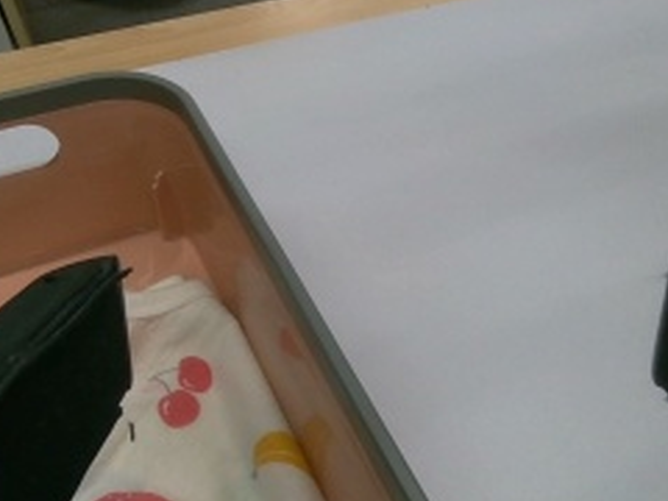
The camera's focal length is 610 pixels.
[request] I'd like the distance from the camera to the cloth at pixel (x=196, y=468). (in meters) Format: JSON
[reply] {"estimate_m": 0.216}
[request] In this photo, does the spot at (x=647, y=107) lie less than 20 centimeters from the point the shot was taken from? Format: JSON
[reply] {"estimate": false}
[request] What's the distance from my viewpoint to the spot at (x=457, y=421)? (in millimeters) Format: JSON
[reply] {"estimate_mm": 250}
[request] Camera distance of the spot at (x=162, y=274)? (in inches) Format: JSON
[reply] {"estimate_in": 11.4}
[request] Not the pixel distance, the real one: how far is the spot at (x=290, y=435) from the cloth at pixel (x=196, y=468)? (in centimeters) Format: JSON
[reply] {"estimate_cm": 3.6}
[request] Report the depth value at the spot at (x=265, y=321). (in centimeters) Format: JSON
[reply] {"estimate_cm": 21.0}
